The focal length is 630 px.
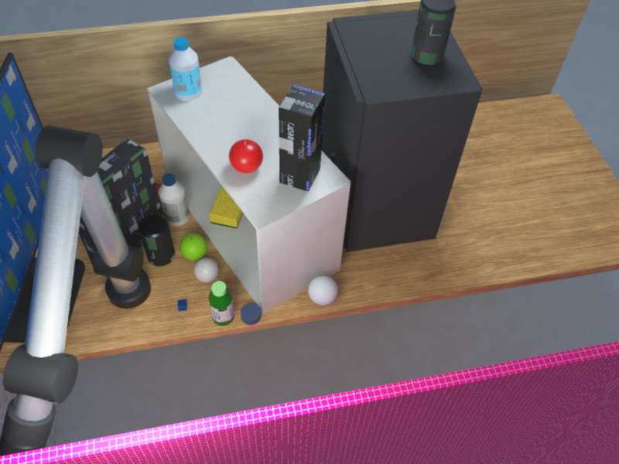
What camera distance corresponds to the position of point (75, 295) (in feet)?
4.707

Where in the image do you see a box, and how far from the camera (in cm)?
(300, 137), 113.5 cm

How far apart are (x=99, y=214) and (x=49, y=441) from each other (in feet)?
3.424

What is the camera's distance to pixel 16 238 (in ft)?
4.281

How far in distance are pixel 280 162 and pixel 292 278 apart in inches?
11.82

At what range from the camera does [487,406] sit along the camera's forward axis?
1.019 metres

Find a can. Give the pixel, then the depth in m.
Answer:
[157, 240], 1.416 m

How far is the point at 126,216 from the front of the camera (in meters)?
1.405

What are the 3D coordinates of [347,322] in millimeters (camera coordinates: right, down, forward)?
(133, 321, 2241)

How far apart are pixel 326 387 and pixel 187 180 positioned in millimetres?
866

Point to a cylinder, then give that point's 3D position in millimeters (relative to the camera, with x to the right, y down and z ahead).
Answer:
[251, 314], at (-129, 183, 1407)

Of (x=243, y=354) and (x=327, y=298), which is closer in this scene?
(x=327, y=298)

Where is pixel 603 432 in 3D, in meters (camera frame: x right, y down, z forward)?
(0.604, 0.413, 1.306)

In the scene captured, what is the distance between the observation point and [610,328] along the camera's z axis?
2260mm

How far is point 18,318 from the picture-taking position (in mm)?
1395

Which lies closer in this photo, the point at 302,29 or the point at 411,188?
the point at 411,188

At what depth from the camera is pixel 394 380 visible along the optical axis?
2115 mm

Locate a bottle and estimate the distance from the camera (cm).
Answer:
(185,70), 132.8 cm

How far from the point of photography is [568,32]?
5.950 ft

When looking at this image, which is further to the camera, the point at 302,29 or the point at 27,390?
the point at 302,29

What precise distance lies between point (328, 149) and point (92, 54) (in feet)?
2.052
